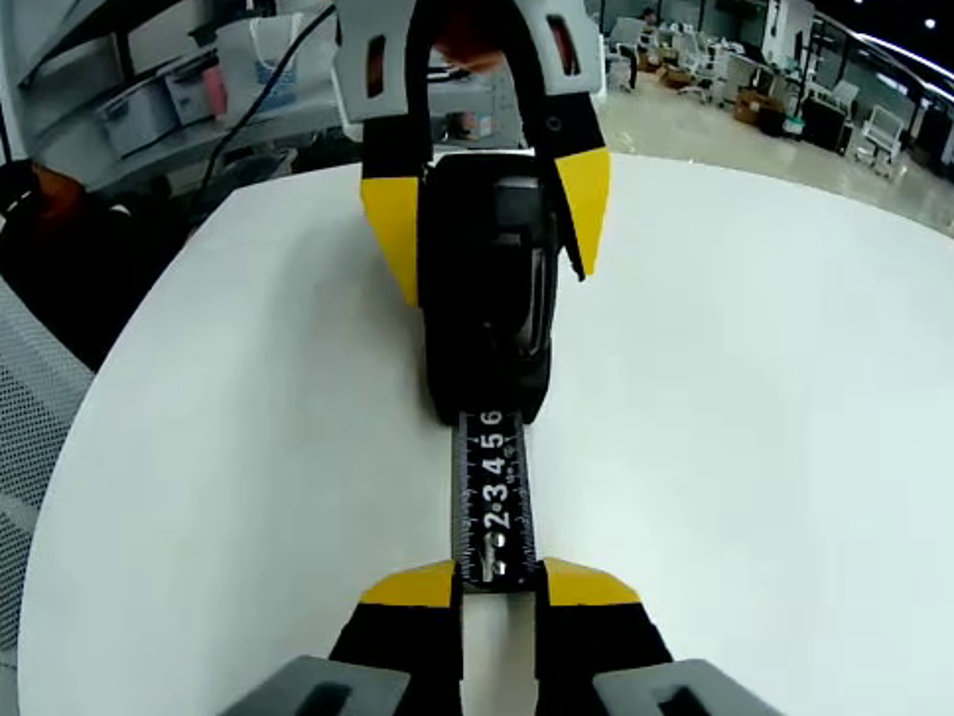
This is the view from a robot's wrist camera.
Prompt: I'm curious how wide the numbered blade @ (495,559) is.
Response: 0.022 meters

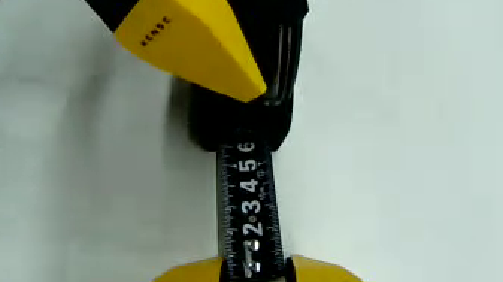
Prompt: I'm curious how wide the tape measure @ (248,221) is.
Response: 0.025 meters

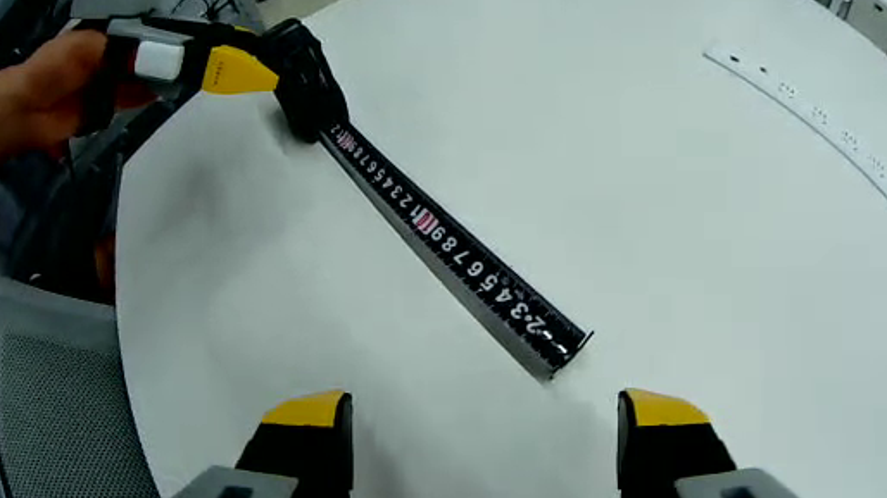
Prompt: I'm curious how wide the black tape measure @ (511,311) is.
Response: 0.028 meters

